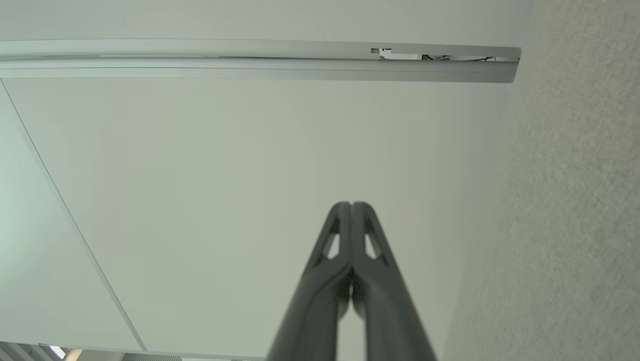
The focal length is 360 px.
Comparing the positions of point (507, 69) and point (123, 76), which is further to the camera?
point (123, 76)

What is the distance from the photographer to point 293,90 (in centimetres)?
68.8

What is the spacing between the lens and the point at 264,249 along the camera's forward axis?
927 millimetres

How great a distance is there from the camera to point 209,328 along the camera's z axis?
1.141m

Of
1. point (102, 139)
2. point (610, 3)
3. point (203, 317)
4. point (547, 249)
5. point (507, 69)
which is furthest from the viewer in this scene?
point (203, 317)

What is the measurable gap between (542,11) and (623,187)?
17.8cm

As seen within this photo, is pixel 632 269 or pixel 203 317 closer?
pixel 632 269

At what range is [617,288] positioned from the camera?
0.167 m

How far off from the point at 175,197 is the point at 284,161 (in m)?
0.287

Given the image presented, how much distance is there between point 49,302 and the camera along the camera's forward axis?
114.7 centimetres

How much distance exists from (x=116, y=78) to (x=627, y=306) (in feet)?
2.695

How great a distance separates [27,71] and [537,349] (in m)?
0.924

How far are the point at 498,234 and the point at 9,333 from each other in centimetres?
162.9

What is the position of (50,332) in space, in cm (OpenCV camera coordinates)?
(-91.2, 51.4, 124.7)

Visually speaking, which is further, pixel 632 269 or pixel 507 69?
pixel 507 69

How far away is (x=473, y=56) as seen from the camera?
0.602m

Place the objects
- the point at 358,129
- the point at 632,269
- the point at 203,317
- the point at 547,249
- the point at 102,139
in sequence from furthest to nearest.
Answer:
the point at 203,317, the point at 102,139, the point at 358,129, the point at 547,249, the point at 632,269

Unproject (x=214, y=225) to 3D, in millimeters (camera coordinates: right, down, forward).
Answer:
(-258, 110, 900)

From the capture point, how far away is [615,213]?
172 mm

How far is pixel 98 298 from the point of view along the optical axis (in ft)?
3.643

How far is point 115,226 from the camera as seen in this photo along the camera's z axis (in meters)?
0.930

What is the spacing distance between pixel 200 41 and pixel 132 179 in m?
0.375

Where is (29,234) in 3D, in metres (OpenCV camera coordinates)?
(-0.763, 0.141, 0.986)
